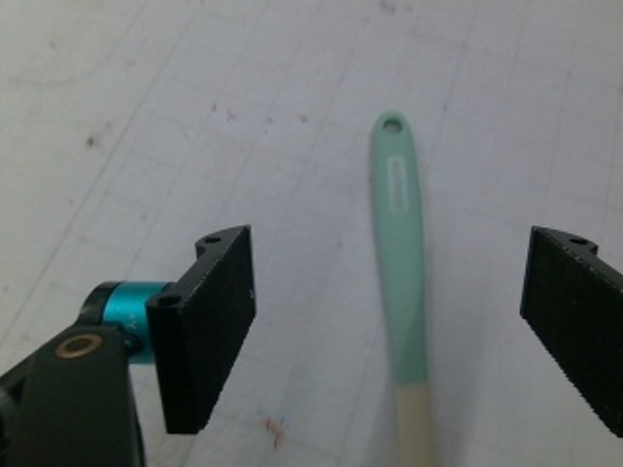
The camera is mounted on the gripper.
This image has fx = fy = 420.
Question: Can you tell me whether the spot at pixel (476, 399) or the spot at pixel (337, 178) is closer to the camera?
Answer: The spot at pixel (476, 399)

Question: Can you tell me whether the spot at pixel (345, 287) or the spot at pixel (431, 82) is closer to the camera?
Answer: The spot at pixel (345, 287)

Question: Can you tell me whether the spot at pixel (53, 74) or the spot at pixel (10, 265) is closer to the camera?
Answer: The spot at pixel (10, 265)

